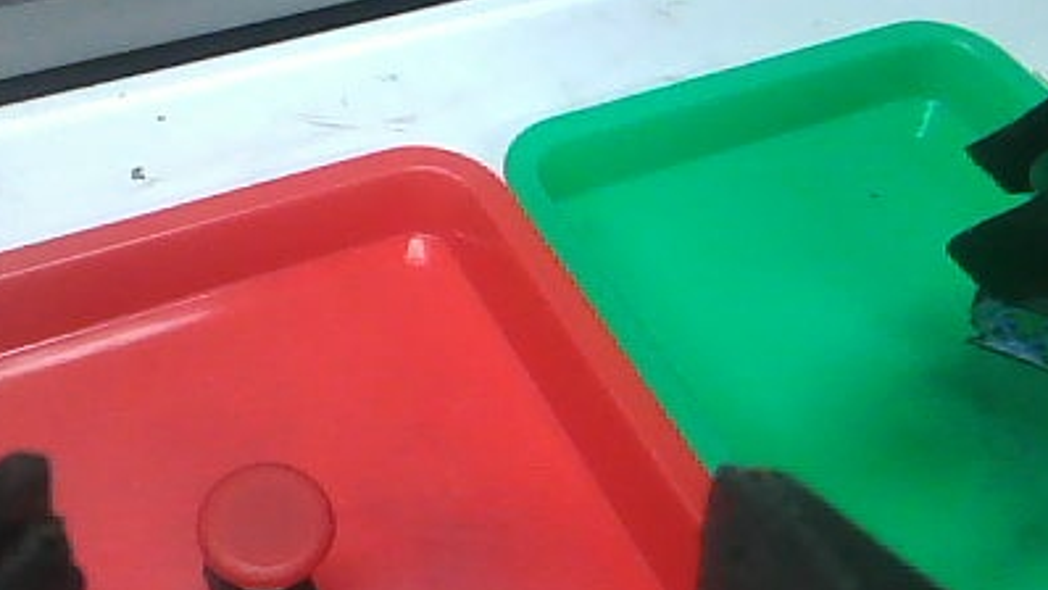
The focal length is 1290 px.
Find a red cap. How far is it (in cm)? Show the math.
Position in the image: (264, 517)
Edge pixels: (198, 528), (333, 528)
Apparent size = 333 - 198 = 135 px
Actual size ≈ 3.7 cm
Distance from the camera = focal length · actual size / apparent size = 1290 · 3.7 / 135 = 35.4 cm
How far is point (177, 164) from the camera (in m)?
0.555
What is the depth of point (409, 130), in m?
0.579
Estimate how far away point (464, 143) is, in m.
0.576
